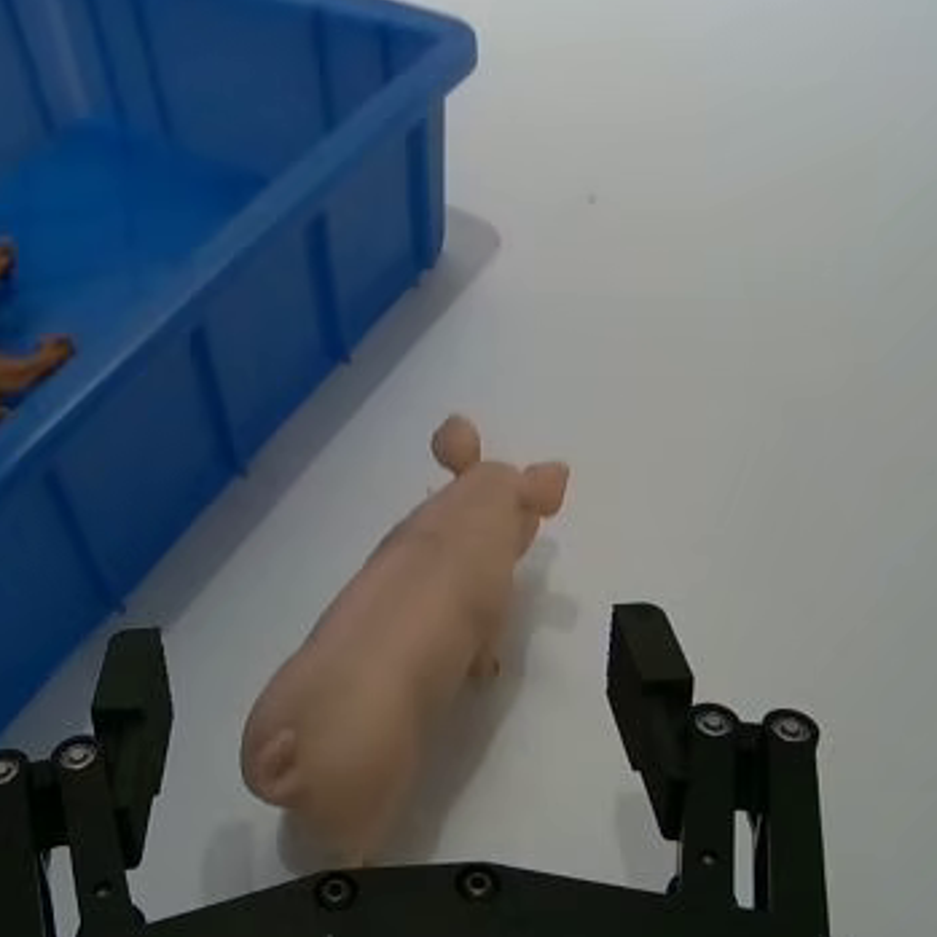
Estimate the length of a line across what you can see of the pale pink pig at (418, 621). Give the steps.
Actual span ≈ 8.3 cm
Opposite edges: (292, 816), (520, 465)
Span in the image = √((520 − 292)² + (816 − 465)²) = 419 px
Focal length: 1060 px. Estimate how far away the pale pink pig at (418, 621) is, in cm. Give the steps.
Depth = focal length × actual span ÷ span in the image = 1060 × 8.3 ÷ 419 = 21.0 cm
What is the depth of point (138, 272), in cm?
33.6
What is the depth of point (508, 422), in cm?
28.6
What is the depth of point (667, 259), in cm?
32.6
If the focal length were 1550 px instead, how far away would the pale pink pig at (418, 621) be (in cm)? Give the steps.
Depth = focal length × actual span ÷ span in the image = 1550 × 8.3 ÷ 419 = 30.7 cm
